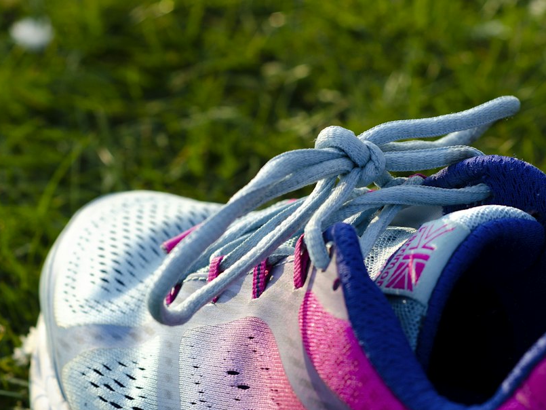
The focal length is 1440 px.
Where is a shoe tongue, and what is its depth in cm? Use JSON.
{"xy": [446, 259], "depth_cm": 43.3}
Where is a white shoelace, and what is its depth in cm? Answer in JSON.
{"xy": [326, 201], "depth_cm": 46.3}
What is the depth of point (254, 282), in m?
0.475
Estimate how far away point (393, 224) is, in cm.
47.9
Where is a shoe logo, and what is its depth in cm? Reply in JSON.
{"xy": [412, 257], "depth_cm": 43.9}
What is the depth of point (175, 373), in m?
0.481
